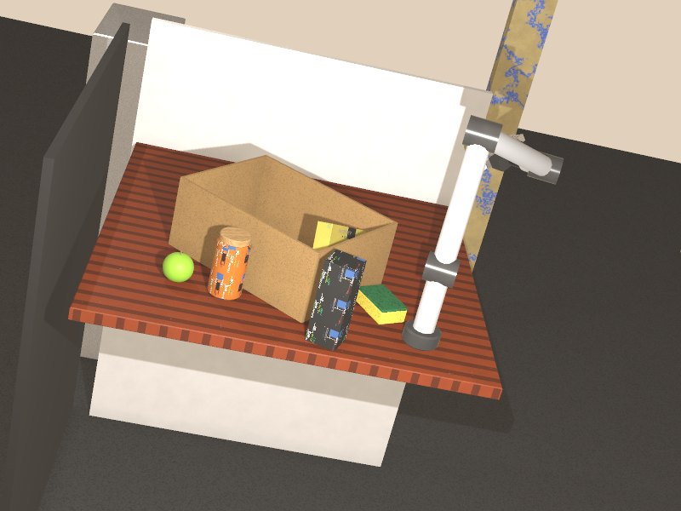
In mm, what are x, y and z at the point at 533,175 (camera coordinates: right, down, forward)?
(443, -183, 2614)

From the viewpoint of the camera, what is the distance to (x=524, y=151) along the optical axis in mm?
2451

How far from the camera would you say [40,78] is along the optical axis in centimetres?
594.1

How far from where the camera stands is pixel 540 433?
3.99 m

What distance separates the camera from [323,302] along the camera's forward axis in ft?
7.61

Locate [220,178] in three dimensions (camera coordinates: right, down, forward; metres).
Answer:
(-0.280, -0.179, 2.646)

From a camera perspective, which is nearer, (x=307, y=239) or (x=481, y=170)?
(x=481, y=170)

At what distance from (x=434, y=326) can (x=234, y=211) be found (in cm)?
49.7

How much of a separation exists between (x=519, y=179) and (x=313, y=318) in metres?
4.08

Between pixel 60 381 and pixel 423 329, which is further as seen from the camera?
pixel 60 381

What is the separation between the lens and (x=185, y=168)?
3.02 metres

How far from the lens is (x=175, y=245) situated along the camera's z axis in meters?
2.59

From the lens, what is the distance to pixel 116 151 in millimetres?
3435

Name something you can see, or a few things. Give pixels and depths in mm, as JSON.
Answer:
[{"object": "box", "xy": [335, 300], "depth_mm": 2306}, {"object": "jar", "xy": [230, 263], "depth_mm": 2389}]

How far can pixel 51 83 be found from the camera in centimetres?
591.2

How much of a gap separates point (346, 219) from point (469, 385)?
1.721ft

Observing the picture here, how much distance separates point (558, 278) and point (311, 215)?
270.4cm
